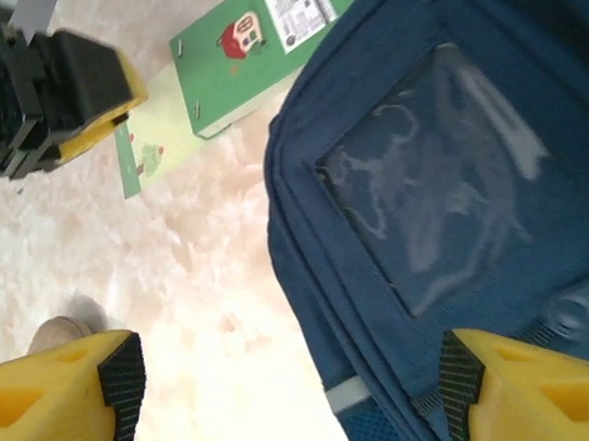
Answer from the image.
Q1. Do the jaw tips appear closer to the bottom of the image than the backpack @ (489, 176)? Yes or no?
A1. yes

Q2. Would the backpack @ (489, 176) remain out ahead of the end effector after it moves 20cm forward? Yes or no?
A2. no

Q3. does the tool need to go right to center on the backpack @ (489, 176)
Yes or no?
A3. yes

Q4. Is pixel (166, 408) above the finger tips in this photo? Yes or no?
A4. no

